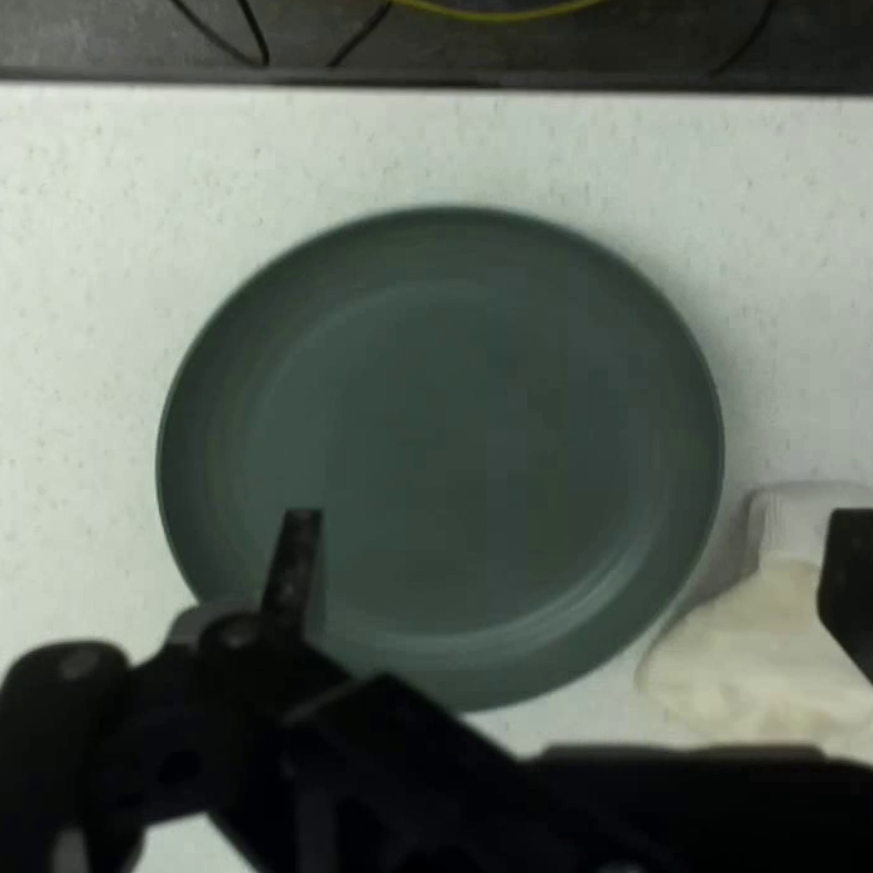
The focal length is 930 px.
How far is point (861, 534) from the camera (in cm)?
14.6
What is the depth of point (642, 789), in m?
0.091
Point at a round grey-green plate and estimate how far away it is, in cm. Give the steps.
Position in the image: (444, 379)
Edges: (203, 332), (695, 559)
Apparent size = sqrt((695 - 203)^2 + (559 - 332)^2) = 542 px
Actual size: about 24.9 cm
Depth = focal length * actual size / apparent size = 930 * 24.9 / 542 = 42.7 cm
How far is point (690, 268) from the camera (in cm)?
41.1
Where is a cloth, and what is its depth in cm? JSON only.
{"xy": [753, 679], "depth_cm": 47.8}
